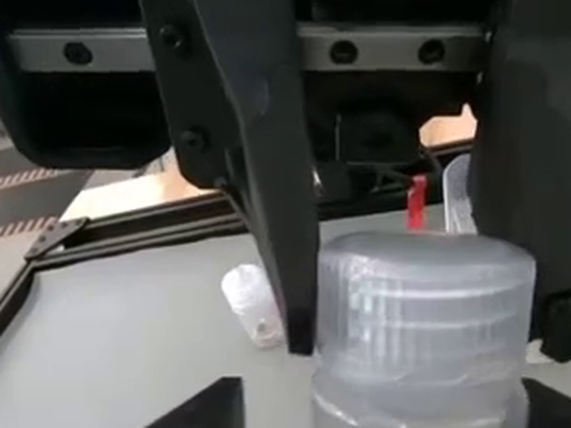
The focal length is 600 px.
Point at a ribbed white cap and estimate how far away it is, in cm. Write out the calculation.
Position in the image: (425, 293)
Endpoints: (320, 305), (529, 311)
Span in the image = √((529 − 320)² + (311 − 305)²) = 209 px
Real span ≈ 3.2 cm
Depth = focal length × real span / span in the image = 600 × 3.2 / 209 = 9.2 cm
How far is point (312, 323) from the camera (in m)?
0.099
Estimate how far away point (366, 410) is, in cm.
8.9
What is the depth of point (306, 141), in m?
0.110
